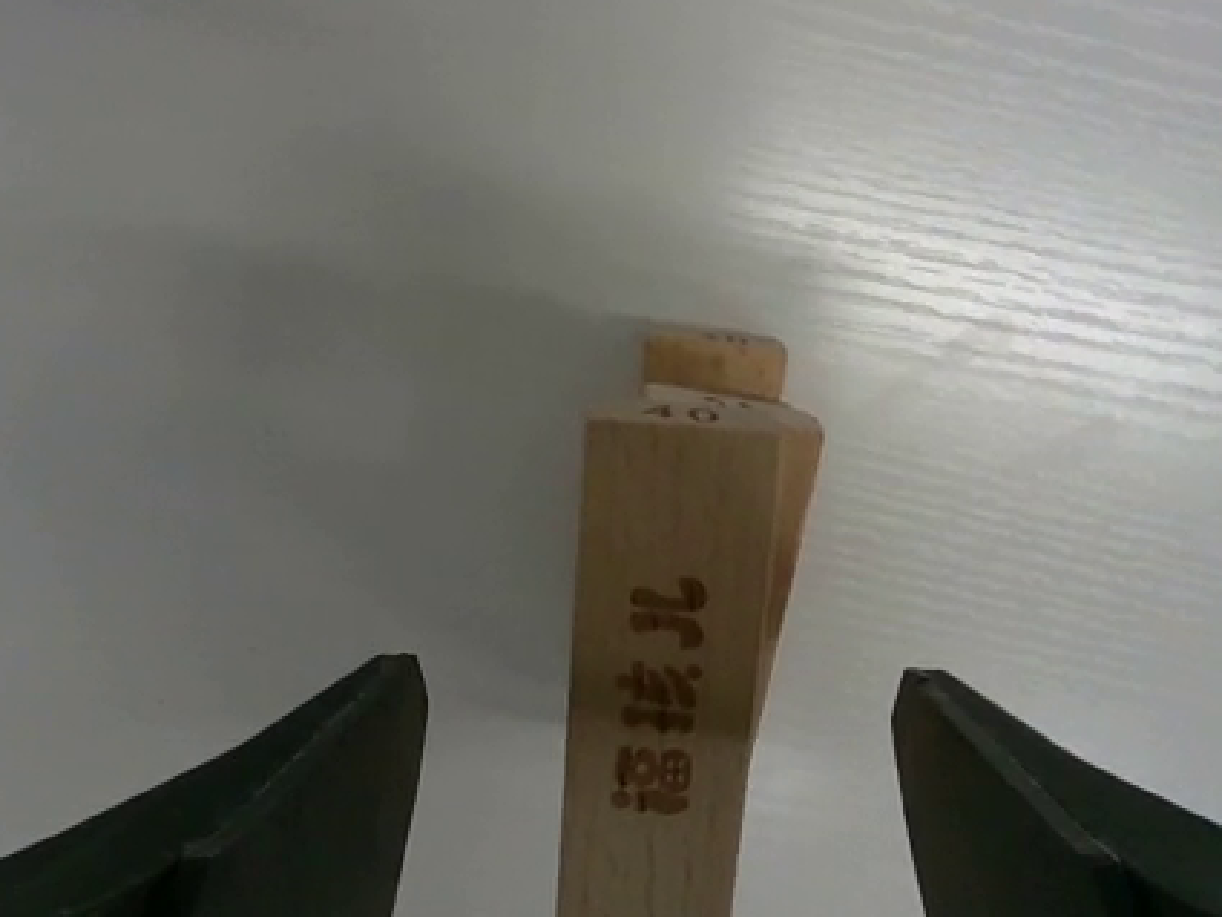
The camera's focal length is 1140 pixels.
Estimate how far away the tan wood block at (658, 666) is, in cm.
14.2
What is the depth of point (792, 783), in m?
0.230
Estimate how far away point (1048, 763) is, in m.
0.104
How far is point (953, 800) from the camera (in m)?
0.117
